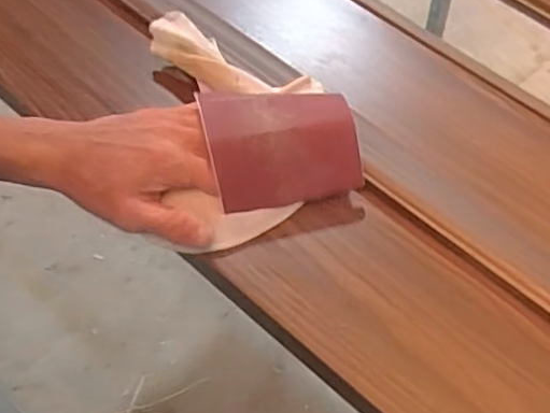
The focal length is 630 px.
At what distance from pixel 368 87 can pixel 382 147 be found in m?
0.064

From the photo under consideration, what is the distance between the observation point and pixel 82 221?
5.327ft

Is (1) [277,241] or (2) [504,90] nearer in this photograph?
(1) [277,241]

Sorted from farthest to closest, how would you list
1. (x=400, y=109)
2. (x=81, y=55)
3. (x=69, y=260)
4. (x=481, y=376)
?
(x=69, y=260)
(x=81, y=55)
(x=400, y=109)
(x=481, y=376)

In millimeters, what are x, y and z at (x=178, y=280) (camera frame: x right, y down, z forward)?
(-225, 178, 1534)

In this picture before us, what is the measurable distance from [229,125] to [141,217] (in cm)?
8.4

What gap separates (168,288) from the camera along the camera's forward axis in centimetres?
153.6

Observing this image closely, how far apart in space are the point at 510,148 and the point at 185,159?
24.0 centimetres

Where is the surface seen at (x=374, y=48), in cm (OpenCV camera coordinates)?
(8.3, -13.0, 52.9)

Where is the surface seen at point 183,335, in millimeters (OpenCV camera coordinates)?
(-208, 301, 1487)

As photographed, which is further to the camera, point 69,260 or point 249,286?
point 69,260

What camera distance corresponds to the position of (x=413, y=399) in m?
0.367

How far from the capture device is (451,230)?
42.9 cm

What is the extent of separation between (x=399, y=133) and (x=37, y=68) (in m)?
0.296

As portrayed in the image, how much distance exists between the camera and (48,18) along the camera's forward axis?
0.576 m

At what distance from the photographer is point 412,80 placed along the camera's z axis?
0.512 meters

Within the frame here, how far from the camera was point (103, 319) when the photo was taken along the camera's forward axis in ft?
5.077

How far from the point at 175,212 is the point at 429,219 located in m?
0.172

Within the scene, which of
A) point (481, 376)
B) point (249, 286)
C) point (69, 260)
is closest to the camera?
point (481, 376)

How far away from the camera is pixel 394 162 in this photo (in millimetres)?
464

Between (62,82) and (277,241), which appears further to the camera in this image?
(62,82)

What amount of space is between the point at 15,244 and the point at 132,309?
0.351 meters

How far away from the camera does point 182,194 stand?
0.442 m
